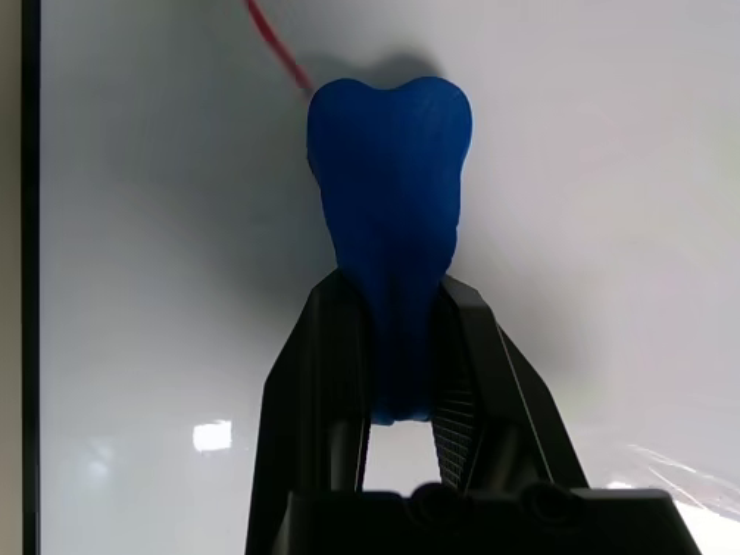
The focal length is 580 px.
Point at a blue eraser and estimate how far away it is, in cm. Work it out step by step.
Position in the image: (387, 149)
Endpoints: (389, 90), (389, 423)
Apparent size = 423 - 90 = 333 px
Physical size ~ 6.8 cm
Depth = focal length * physical size / apparent size = 580 * 6.8 / 333 = 11.8 cm
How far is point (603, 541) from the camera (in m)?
0.060
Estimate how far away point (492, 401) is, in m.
0.088
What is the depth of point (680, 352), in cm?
15.8
